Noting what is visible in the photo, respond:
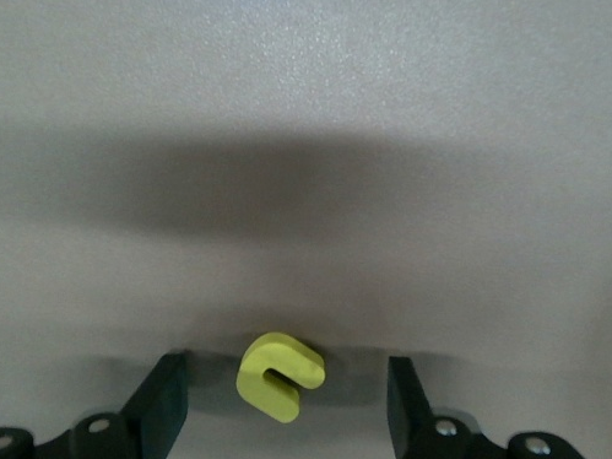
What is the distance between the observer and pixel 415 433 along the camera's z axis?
116 millimetres

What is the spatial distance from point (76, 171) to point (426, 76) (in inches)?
4.34

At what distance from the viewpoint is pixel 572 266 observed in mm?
151

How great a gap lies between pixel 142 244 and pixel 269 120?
0.183 ft

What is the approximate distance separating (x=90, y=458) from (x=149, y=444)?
0.025m

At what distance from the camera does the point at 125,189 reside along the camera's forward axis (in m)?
0.148

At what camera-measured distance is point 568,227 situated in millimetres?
148

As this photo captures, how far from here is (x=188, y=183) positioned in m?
0.147

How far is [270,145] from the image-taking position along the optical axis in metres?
0.144

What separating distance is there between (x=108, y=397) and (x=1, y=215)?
0.068 m

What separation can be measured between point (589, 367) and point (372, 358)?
0.241 feet

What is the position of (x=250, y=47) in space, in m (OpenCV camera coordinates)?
(-0.016, -0.054, 0.138)

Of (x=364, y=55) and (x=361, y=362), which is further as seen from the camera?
(x=361, y=362)

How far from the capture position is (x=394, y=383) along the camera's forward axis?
0.140 meters

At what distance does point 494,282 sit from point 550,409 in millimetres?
50

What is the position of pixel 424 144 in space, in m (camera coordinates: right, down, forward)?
(0.036, -0.026, 0.143)

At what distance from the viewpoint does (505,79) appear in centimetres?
13.9

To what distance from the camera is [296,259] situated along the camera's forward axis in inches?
5.98

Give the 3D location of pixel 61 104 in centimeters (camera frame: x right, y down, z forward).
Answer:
(-7.3, -3.7, 14.2)
